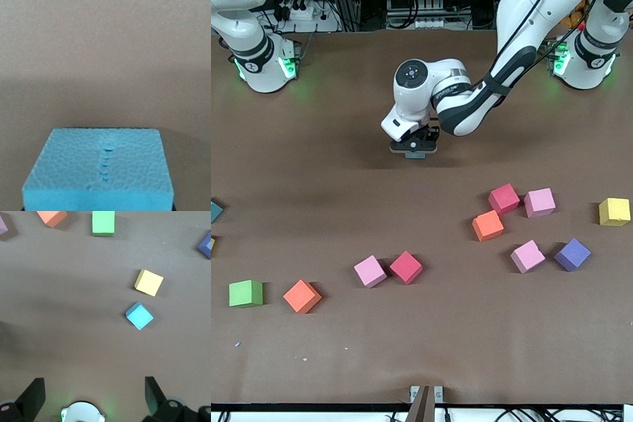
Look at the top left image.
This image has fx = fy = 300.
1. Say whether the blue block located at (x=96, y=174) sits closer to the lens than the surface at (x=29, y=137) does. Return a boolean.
True
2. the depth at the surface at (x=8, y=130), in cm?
17.7 cm or so.
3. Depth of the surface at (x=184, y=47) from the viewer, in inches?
6.4 in or so.
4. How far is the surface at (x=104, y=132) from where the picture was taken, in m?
Roughly 0.160 m.
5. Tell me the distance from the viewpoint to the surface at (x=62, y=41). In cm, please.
Roughly 16.3 cm from the viewpoint.
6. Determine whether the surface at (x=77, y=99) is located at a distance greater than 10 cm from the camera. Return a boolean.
True
